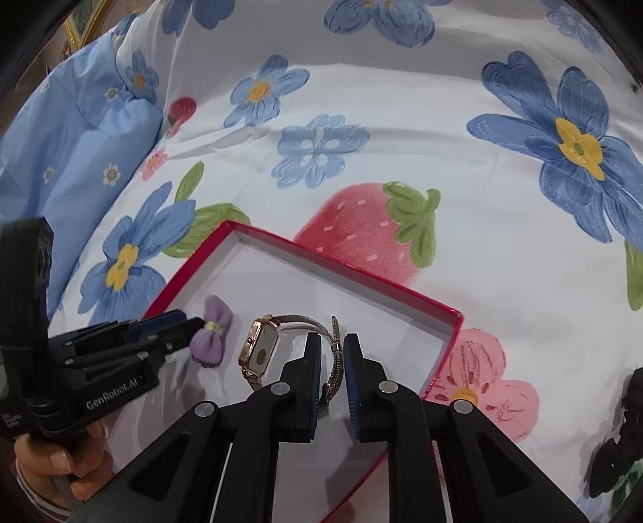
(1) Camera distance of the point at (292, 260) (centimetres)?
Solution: 18.5 cm
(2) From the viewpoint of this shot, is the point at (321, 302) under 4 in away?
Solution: no
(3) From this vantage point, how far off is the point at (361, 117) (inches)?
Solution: 8.9 in
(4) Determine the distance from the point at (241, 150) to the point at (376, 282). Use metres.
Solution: 0.266 m
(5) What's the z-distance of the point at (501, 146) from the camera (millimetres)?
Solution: 164 mm
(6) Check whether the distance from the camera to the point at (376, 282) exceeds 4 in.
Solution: yes
